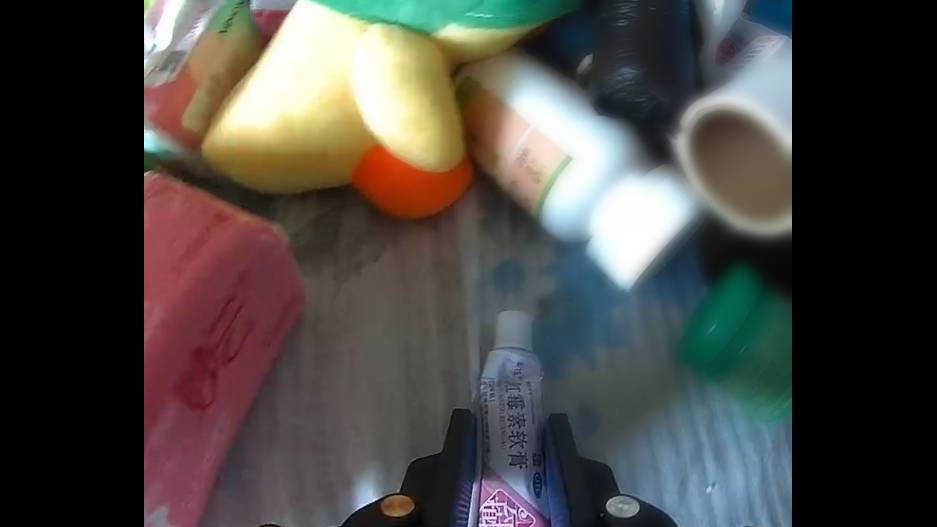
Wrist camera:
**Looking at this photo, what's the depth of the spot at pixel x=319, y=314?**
5.5 inches

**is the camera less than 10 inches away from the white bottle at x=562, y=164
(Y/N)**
Y

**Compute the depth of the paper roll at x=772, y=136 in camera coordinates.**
3.5 inches

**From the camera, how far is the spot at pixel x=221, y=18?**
5.1 inches

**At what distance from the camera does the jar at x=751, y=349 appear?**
4.0 inches

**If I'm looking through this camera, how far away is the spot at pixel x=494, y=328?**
5.4 inches

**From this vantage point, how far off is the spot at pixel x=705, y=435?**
4.6 inches

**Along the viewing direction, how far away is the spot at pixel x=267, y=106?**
5.3 inches

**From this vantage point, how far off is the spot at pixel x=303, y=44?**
5.0 inches

